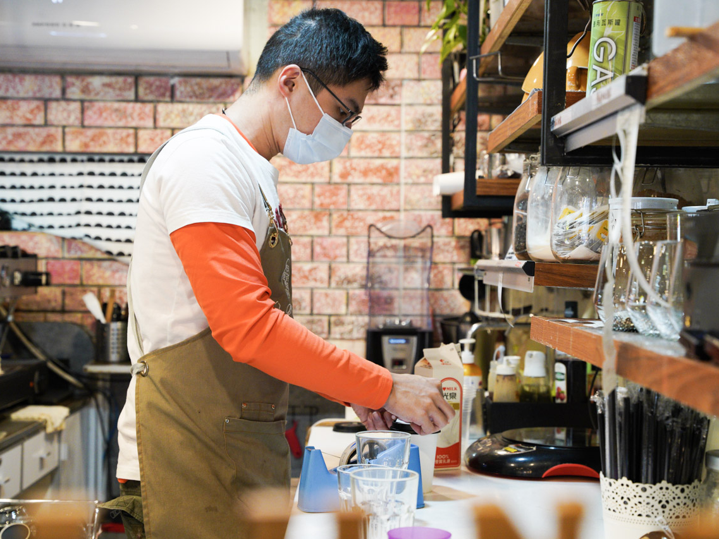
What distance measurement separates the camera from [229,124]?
145cm

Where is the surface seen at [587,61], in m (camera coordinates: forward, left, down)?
(1.22, -0.40, -0.37)

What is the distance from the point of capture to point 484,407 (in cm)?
223

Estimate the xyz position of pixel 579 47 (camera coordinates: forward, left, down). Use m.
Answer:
(1.24, -0.40, -0.40)

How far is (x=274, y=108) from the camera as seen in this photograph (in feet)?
5.01

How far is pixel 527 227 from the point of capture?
138 centimetres

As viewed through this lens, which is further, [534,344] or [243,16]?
[243,16]

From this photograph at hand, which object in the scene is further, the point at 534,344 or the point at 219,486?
the point at 534,344

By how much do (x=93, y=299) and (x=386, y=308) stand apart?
142cm

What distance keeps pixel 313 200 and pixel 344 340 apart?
0.72 m

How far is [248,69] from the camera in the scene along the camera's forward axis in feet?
11.5

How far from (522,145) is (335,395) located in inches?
31.1

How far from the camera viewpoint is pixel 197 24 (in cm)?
315

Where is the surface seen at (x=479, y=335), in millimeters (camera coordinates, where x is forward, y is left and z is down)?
(2632, -459, 251)

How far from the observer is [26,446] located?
9.06 ft

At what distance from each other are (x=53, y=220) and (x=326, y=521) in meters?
2.74

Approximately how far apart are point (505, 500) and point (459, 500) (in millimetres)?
98

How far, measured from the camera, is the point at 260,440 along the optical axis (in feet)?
4.64

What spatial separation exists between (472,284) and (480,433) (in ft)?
3.99

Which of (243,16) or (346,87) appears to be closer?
(346,87)

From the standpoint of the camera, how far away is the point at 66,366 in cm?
346

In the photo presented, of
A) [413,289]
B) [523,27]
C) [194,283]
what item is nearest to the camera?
[194,283]

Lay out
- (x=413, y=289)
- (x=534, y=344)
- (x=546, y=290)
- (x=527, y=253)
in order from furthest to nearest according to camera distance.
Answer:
1. (x=413, y=289)
2. (x=546, y=290)
3. (x=534, y=344)
4. (x=527, y=253)
